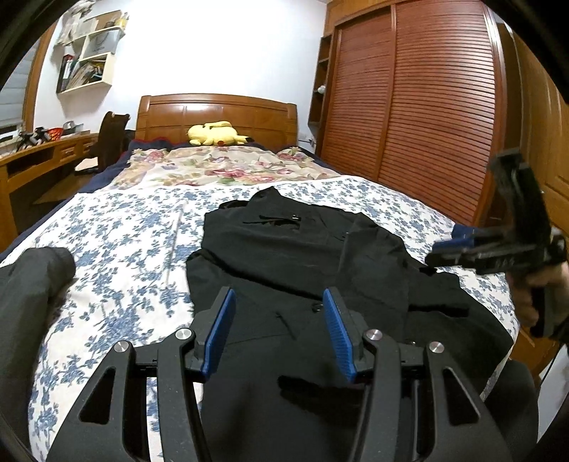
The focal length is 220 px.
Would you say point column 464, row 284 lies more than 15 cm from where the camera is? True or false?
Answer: True.
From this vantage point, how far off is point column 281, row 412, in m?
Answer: The z-distance from the camera to point column 281, row 412 is 0.13 m.
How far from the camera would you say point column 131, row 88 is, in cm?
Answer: Relative to the camera, point column 131, row 88 sits at a depth of 124 cm.
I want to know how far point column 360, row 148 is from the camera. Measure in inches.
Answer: The estimated depth of point column 360, row 148 from the camera is 51 in.
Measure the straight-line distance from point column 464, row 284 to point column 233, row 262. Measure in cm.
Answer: From point column 464, row 284 to point column 233, row 262 it is 49 cm.
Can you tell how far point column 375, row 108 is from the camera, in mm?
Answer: Point column 375, row 108 sits 1110 mm from the camera.
